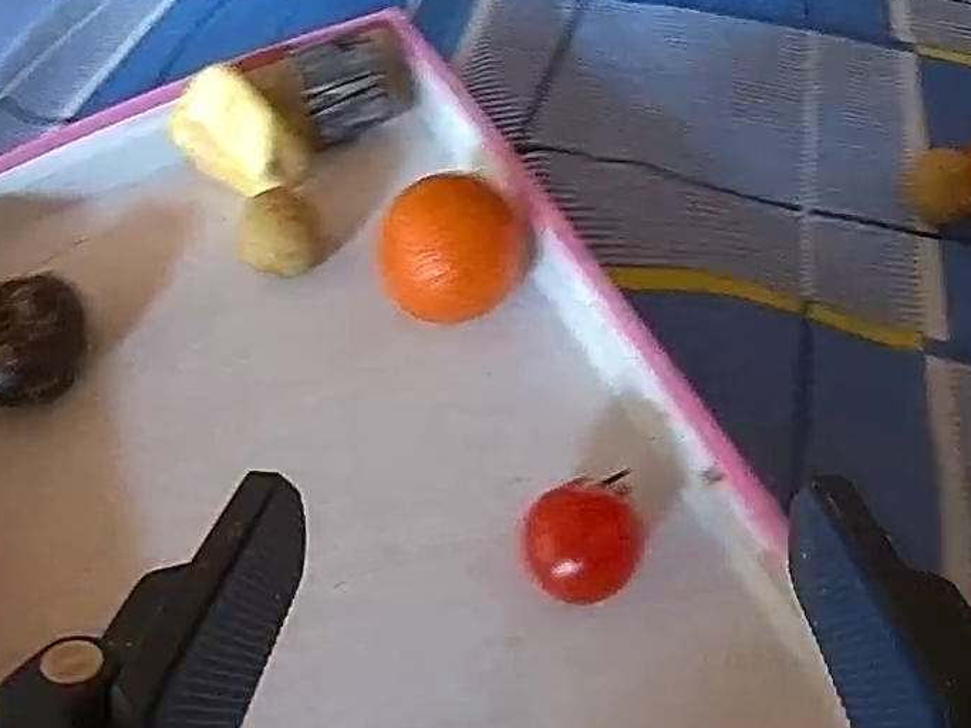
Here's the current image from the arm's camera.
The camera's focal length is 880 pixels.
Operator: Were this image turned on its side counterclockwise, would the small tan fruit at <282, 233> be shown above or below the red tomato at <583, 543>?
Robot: below
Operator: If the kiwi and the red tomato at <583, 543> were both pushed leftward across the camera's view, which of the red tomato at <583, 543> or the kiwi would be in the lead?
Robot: the red tomato
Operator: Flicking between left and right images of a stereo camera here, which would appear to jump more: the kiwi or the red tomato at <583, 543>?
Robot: the red tomato
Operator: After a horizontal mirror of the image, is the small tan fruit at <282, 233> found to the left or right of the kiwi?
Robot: right
